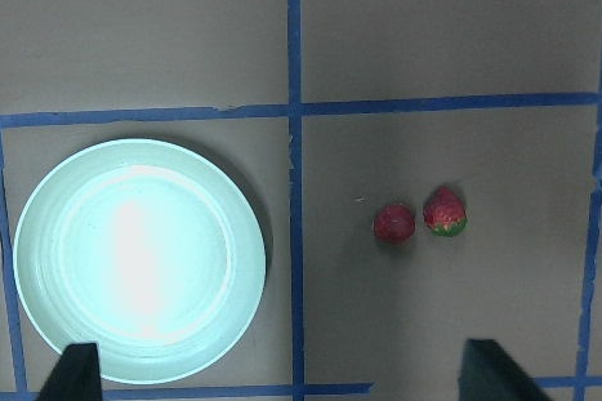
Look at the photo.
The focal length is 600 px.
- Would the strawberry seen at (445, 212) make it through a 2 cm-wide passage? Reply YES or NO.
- NO
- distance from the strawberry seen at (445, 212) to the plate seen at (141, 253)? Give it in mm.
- 239 mm
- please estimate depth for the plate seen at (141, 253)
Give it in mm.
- 487 mm
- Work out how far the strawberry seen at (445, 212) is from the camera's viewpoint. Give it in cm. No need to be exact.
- 46 cm
